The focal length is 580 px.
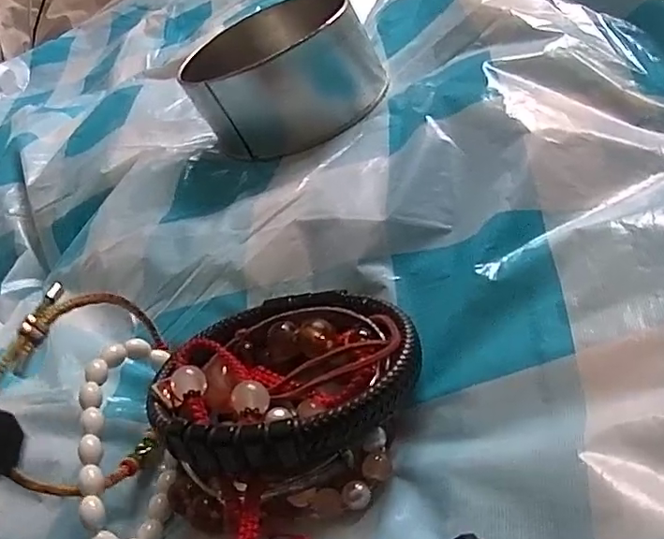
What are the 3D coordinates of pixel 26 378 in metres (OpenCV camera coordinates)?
(-0.137, 0.046, 0.231)

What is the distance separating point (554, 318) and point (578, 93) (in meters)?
0.10

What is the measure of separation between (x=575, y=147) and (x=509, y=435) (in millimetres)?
104

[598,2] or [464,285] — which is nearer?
[464,285]

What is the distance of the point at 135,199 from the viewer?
0.29 meters

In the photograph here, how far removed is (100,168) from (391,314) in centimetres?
23.7

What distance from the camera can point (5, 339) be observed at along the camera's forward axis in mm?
285

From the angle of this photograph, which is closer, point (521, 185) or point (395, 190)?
point (521, 185)

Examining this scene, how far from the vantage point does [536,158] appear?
186mm

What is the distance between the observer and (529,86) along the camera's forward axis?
0.681ft

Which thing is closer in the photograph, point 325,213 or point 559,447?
point 559,447

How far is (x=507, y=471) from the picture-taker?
0.13 metres

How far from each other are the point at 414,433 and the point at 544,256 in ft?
0.21

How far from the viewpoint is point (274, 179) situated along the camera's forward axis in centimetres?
26.2

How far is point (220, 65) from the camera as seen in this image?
31.7 cm

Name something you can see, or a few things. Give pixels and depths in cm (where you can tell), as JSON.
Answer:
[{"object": "crinkled blue-and-white checked plastic sheet", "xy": [625, 341], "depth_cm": 13.2}, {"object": "white bead bracelet", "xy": [93, 452]}, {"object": "thin gold cord bracelet", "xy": [52, 330]}]

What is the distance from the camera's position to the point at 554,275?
0.16m

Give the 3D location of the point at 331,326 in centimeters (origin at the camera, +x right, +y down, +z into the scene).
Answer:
(0.0, 1.7, 17.5)
